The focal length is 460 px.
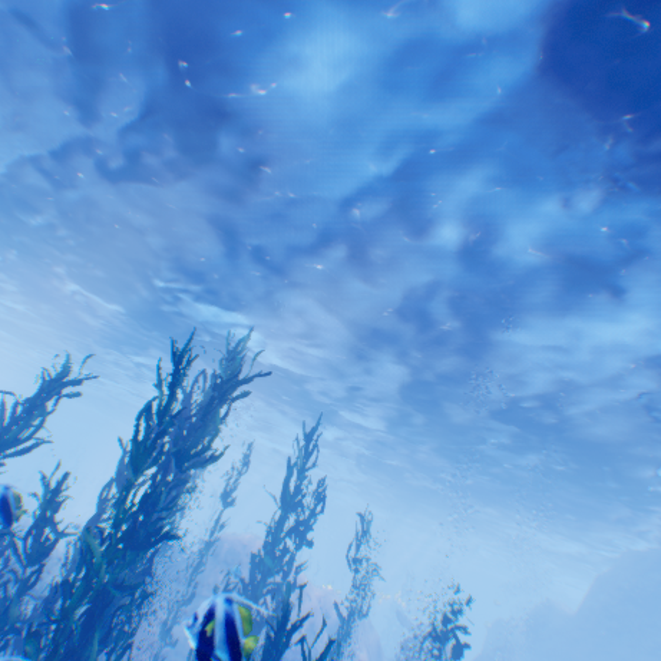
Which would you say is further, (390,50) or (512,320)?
(512,320)

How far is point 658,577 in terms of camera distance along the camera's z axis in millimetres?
25521

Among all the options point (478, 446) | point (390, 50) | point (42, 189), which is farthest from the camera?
point (478, 446)

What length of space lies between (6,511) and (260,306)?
10947mm

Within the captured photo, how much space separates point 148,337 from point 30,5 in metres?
16.7

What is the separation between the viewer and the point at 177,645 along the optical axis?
18.6 m

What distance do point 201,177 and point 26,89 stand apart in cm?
419

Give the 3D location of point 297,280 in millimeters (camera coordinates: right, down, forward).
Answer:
(-1001, -1451, 13903)

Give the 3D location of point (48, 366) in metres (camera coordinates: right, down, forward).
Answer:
(-25.85, 3.38, 41.34)

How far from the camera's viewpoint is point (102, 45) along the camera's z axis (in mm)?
9027

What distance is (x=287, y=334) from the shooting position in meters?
17.6

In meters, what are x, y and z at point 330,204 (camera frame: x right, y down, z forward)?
(-0.01, -2.79, 10.62)

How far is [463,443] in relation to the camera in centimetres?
2161

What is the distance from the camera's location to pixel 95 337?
2723 cm

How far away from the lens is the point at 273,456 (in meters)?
43.4

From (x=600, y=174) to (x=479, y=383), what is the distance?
900cm

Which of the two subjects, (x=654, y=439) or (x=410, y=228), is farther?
(x=654, y=439)

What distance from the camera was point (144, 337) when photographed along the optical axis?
23981mm

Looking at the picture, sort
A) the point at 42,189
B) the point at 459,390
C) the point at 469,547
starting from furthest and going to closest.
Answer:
the point at 469,547 > the point at 459,390 > the point at 42,189

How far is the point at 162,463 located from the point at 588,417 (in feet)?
45.4

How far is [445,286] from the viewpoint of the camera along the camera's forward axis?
463 inches

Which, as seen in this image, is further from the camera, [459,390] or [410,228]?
[459,390]

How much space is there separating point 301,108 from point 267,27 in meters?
1.36
